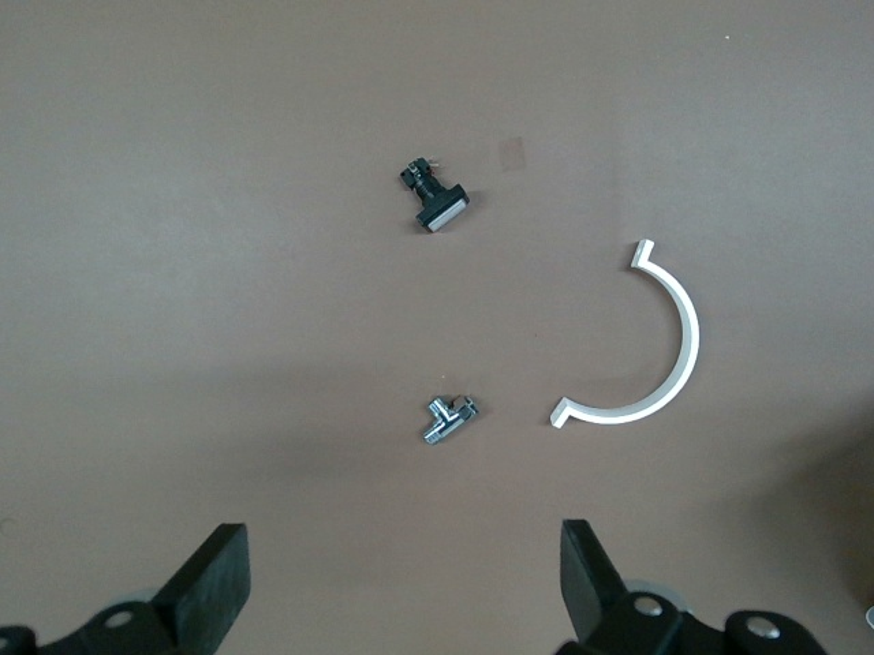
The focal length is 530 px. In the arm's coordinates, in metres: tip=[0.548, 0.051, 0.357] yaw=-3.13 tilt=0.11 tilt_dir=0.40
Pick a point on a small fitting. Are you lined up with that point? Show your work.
Small fitting: at (447, 419)
Going straight down, the gripper lands at: (467, 349)
Offset right in the image ~ -0.020 m
Offset up in the image ~ -0.067 m
Image right, in the arm's axes = (cos(yaw), sin(yaw)) = (cos(-3.13), sin(-3.13)) = (-1.000, -0.012)
Image up, in the arm's axes = (-sin(yaw), cos(yaw)) = (0.012, -1.000)
Move = offset right * image right + offset up * image up = -0.020 * (-1.000, -0.012) + (-0.067) * (0.012, -1.000) = (0.019, 0.067) m
Goal = tip + move = (0.548, 0.051) + (0.019, 0.067) = (0.567, 0.118) m
Distance to move = sqrt(0.019**2 + 0.067**2) = 0.070 m
Lined up (within 0.02 m)? 0.070 >= 0.02, so no
